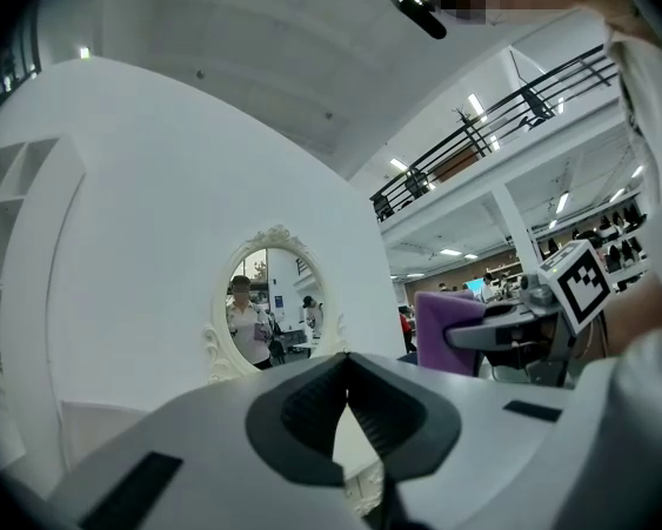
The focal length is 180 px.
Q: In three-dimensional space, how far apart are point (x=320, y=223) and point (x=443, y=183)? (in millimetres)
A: 2333
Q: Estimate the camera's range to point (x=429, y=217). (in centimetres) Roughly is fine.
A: 254
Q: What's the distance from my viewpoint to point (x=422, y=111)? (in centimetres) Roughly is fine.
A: 246
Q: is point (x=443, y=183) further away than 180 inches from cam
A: Nope.
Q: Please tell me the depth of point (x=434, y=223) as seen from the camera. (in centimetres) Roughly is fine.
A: 274
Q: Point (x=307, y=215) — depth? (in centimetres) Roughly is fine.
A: 98
